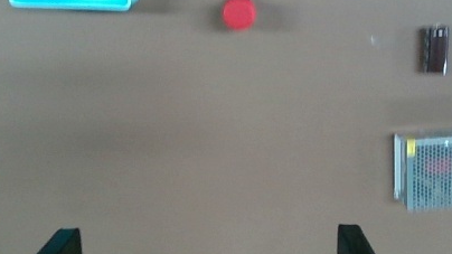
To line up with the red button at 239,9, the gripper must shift right.
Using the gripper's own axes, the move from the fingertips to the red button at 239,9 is 1.0 cm to the right, 10.6 cm up and 35.0 cm forward.
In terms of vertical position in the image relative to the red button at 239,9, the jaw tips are further down.
